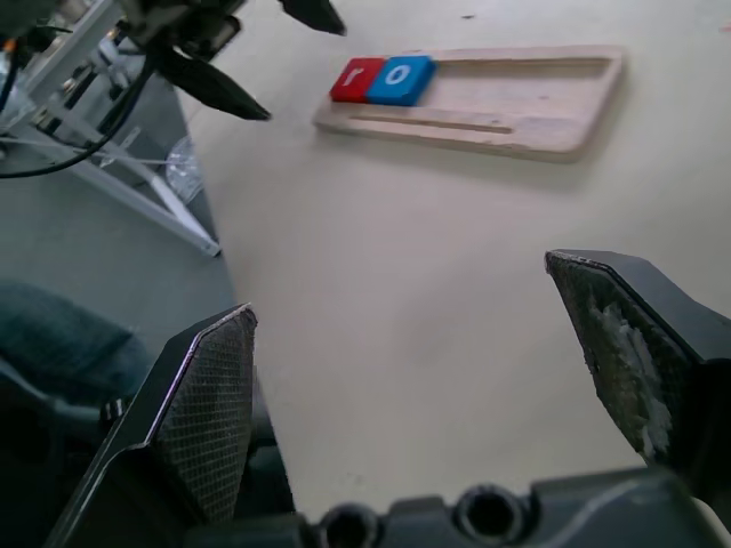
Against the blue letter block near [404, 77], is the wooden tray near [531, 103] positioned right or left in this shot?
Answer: right
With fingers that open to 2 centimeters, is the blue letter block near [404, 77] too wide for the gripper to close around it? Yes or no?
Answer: Yes
